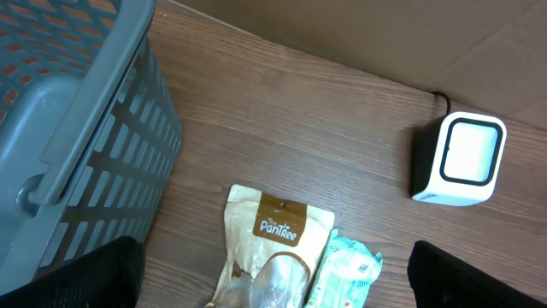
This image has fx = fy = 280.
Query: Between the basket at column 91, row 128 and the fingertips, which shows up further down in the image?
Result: the fingertips
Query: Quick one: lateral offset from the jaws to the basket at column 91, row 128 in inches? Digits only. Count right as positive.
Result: -3.5
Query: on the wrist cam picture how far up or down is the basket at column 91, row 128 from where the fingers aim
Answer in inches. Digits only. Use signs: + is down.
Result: -1.0
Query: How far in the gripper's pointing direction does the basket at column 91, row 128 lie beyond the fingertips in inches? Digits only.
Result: 2.2
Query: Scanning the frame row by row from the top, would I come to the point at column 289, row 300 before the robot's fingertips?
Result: no
